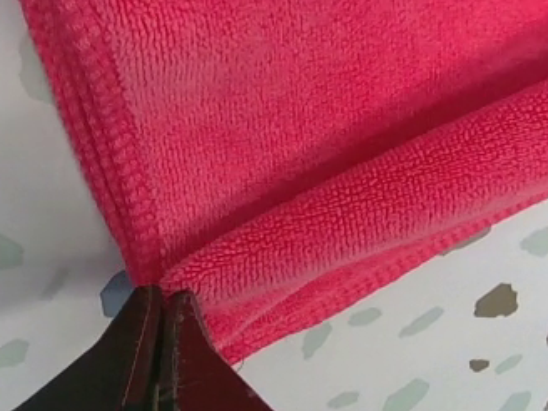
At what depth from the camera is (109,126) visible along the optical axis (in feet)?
0.452

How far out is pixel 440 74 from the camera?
0.168 m

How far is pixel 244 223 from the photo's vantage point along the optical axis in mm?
164

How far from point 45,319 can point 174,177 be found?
0.051 metres

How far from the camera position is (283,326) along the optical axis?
0.182 meters

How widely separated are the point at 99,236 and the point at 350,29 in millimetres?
77

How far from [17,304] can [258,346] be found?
66 millimetres

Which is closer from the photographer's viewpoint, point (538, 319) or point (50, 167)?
point (50, 167)

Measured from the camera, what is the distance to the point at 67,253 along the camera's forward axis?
0.156 m

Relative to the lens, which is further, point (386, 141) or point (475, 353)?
point (475, 353)

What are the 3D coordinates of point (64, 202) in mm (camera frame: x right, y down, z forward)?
(-49, -1, 149)

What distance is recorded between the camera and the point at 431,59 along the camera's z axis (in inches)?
6.52

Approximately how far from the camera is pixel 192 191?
0.510 ft

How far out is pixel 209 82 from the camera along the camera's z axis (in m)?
0.144

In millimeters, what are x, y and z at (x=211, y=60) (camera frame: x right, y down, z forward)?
(-14, -32, 141)

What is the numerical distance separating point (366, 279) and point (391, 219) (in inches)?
1.30

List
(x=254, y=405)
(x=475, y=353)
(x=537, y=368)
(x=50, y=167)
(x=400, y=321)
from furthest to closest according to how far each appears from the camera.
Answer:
1. (x=537, y=368)
2. (x=475, y=353)
3. (x=400, y=321)
4. (x=50, y=167)
5. (x=254, y=405)

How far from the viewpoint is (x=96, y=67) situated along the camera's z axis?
0.130 metres

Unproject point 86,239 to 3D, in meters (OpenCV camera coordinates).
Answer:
(-0.046, 0.008, 0.156)

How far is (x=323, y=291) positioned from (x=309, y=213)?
32mm

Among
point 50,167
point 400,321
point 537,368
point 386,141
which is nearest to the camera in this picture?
point 50,167

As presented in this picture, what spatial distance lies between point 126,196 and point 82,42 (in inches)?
1.48

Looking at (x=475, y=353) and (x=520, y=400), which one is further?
(x=520, y=400)
